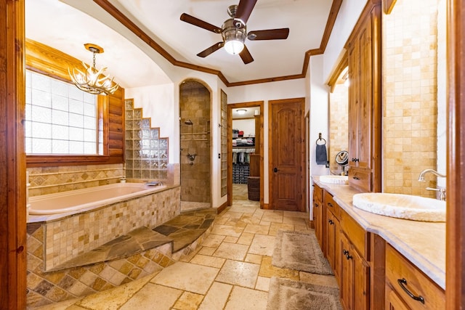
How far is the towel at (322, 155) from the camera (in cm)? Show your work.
Edges: (321, 144), (321, 164)
Actual span: about 30.7 cm
Span in the image = 164 - 144 = 20 px
Focal length: about 190 px
Depth = focal length * actual span / span in the image = 190 * 30.7 / 20 = 291.6 cm
